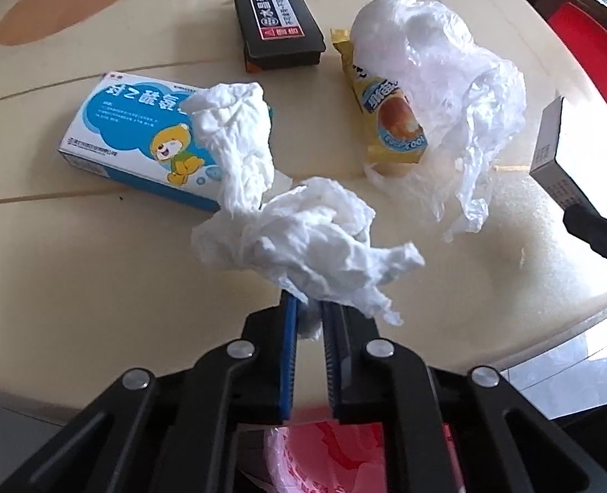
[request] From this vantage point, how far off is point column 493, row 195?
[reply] 190 millimeters
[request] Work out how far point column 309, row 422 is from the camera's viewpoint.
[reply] 148 millimeters
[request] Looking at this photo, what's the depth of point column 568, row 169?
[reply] 129 millimeters
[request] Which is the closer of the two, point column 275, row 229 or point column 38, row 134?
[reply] point column 275, row 229
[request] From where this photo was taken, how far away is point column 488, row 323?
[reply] 162 millimeters
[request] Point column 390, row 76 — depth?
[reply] 158 millimeters
